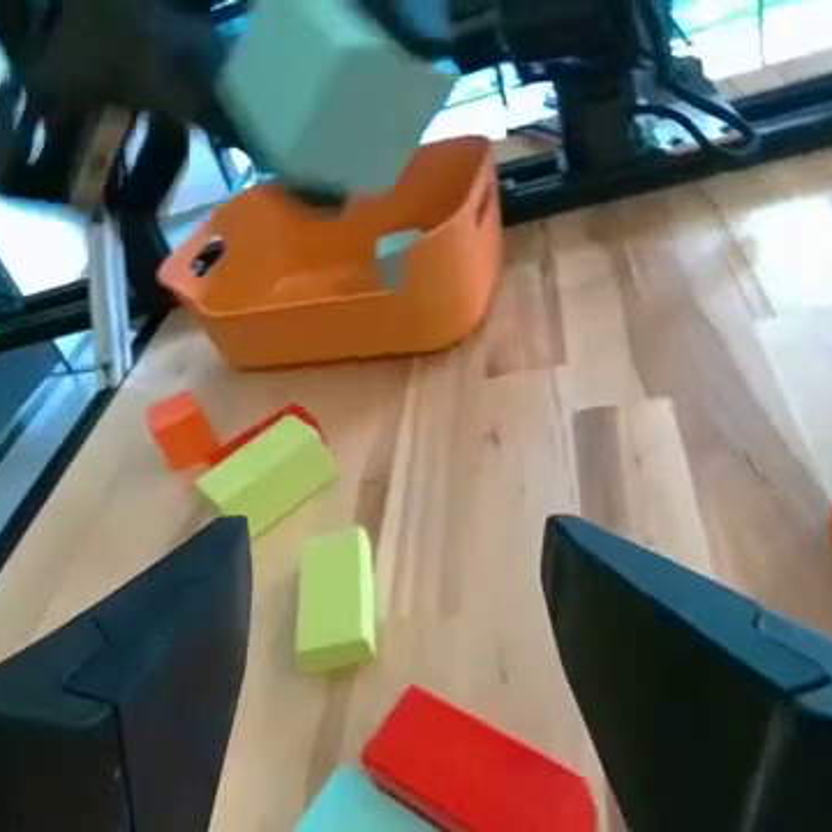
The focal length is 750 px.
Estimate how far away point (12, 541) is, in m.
0.437
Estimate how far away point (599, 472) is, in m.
0.323
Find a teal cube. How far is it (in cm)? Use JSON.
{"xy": [327, 93], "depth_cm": 13.1}
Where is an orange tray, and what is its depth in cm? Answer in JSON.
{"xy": [345, 276], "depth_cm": 54.7}
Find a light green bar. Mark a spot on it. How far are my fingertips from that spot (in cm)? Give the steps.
Where the fingertips would meet: at (408, 544), depth ~ 10.9 cm
Light green bar: at (333, 595), depth ~ 30.0 cm
Forward = object depth - fingertip depth = 30.0 - 10.9 = 19.1 cm
Right of the fingertips ~ -1.1 cm
Down from the fingertips ~ 5.3 cm
Distance = sqrt(forward**2 + right**2 + down**2) = sqrt(19.1**2 + (-1.1)**2 + 5.3**2) = 19.9 cm
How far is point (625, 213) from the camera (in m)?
0.492
